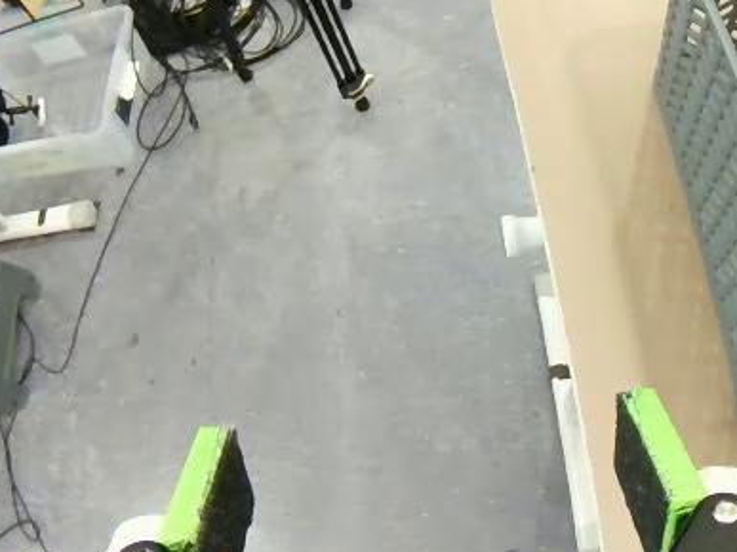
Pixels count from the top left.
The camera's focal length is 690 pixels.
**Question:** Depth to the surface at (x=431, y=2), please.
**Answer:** Around 1.5 meters.

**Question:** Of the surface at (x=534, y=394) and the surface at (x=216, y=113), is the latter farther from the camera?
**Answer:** Yep.

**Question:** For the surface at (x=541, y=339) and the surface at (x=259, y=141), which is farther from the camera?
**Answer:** The surface at (x=259, y=141).

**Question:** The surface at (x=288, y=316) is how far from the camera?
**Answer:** Around 1.3 meters.

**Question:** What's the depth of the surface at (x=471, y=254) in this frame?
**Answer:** Around 1.3 meters.

